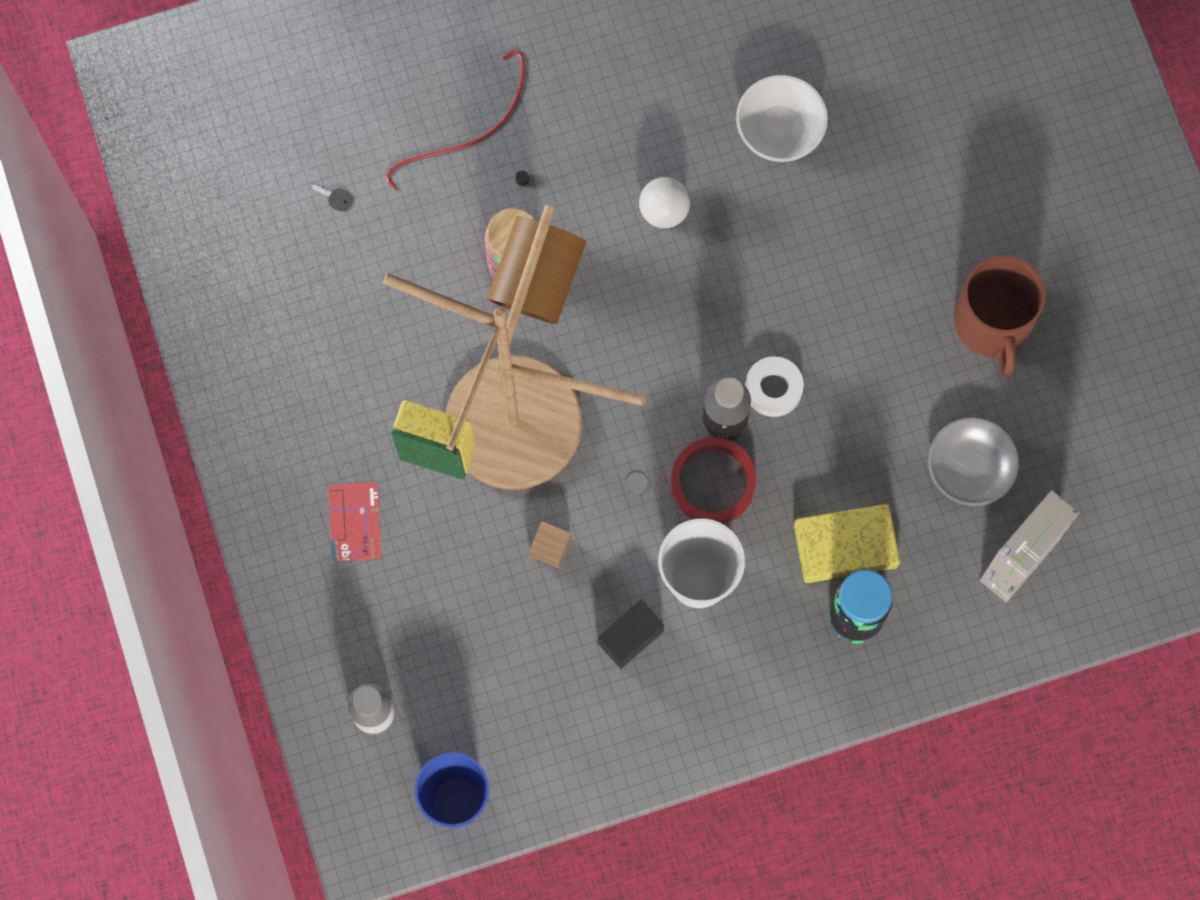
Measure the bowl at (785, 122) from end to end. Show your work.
True span ≈ 10.0 cm
Opposite edges: (750, 87), (812, 149)
Span in pixels = sqrt((812 - 750)^2 + (149 - 87)^2) = 88 px
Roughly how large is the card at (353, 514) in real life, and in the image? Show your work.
True span ≈ 8.4 cm
Opposite edges: (352, 484), (356, 559)
Span in pixels = sqrt((356 - 352)^2 + (559 - 484)^2) = 75 px
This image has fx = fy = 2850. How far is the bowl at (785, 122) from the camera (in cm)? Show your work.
Distance from the camera = focal length * true span / span in pixels = 2850 * 10.0 / 88 = 323.9 cm
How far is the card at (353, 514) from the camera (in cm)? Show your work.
Distance from the camera = focal length * true span / span in pixels = 2850 * 8.4 / 75 = 319.2 cm
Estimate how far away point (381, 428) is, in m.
3.170
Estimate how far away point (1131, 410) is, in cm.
317.2
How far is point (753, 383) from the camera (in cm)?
316.1
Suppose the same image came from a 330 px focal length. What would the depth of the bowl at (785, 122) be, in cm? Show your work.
Distance from the camera = focal length * true span / span in pixels = 330 * 10.0 / 88 = 37.5 cm
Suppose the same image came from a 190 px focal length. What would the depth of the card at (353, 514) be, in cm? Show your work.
Distance from the camera = focal length * true span / span in pixels = 190 * 8.4 / 75 = 21.3 cm
